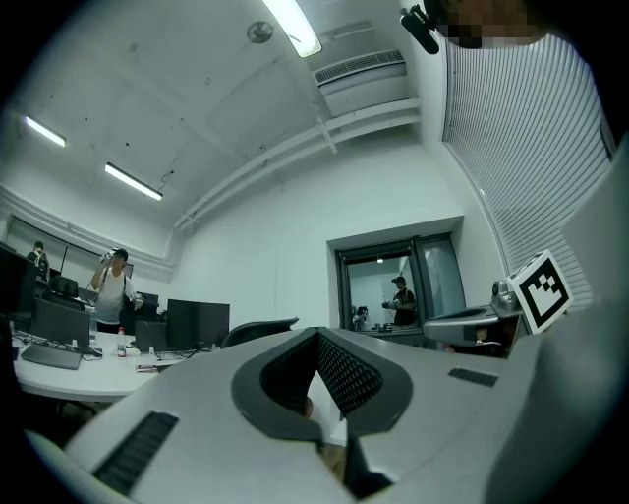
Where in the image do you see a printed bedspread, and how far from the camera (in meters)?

I don't see a printed bedspread.

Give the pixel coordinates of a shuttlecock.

I can't see the shuttlecock here.

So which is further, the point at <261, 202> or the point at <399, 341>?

The point at <261, 202>

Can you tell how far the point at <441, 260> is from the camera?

About 1.13 m

